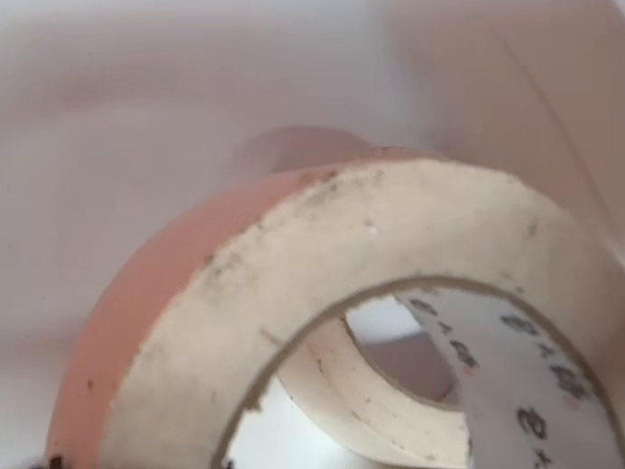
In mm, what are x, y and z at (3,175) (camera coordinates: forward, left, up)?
(233, 129, 22)

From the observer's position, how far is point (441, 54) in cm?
33.8

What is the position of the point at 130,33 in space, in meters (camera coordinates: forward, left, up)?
(0.277, 0.086, 0.091)

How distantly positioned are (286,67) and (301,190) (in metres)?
0.238

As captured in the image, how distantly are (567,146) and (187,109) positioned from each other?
0.166 meters

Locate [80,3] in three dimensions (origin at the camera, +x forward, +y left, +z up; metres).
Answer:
(0.270, 0.110, 0.105)

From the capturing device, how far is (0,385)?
212 mm

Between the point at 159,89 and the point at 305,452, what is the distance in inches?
6.17

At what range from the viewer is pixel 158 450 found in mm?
77

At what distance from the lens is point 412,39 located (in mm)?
339

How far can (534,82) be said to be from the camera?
31.6 centimetres

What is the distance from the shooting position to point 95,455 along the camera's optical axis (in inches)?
2.88

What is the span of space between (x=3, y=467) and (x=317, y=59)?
22.6 centimetres

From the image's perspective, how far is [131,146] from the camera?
0.261 metres

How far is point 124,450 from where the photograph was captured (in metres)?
0.075

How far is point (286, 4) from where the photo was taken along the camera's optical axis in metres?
0.319
